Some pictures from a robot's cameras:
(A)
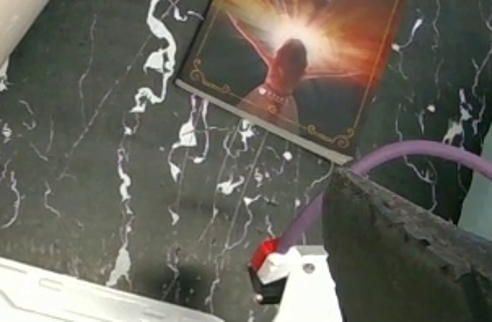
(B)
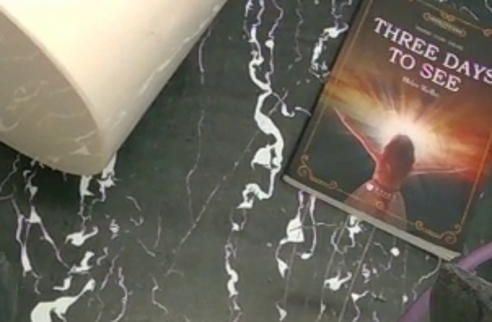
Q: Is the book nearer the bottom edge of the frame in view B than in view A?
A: yes
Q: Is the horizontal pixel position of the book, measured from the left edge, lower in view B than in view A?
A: no
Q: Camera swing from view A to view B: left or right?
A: left
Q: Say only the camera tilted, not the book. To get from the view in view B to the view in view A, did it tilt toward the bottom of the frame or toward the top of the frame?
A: toward the bottom of the frame
